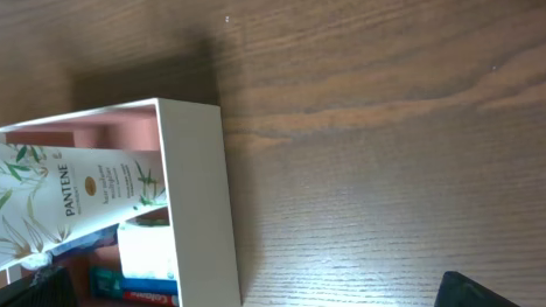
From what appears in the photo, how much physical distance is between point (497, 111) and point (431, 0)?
0.304 ft

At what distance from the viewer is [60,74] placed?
0.414m

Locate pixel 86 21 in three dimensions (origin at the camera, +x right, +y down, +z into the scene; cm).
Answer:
(-20.1, -14.2, 39.7)

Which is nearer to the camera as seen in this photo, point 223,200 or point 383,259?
point 383,259

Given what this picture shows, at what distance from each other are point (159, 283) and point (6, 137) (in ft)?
0.654

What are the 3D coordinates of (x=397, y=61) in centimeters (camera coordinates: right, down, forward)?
(9.3, -7.0, 29.4)

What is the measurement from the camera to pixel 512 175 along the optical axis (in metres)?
0.271

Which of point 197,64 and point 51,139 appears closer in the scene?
point 197,64

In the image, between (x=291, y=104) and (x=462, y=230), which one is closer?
(x=462, y=230)

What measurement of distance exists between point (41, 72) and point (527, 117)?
47.5cm

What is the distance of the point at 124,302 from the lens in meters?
0.377

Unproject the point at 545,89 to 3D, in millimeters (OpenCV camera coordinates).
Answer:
(181, -43, 263)

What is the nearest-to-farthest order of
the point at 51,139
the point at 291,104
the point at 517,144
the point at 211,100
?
the point at 517,144 → the point at 291,104 → the point at 211,100 → the point at 51,139

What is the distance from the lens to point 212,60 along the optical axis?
0.348 m

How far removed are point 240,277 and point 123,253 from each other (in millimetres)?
118

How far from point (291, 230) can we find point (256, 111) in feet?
0.356

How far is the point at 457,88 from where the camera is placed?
0.280m

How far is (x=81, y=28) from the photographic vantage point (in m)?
0.401

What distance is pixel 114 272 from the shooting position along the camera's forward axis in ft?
1.275

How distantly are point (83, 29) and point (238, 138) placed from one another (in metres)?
0.220

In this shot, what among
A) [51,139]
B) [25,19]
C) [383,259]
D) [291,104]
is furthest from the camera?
[25,19]

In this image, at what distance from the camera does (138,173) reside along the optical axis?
0.281 meters

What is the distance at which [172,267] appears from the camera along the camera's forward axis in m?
0.342
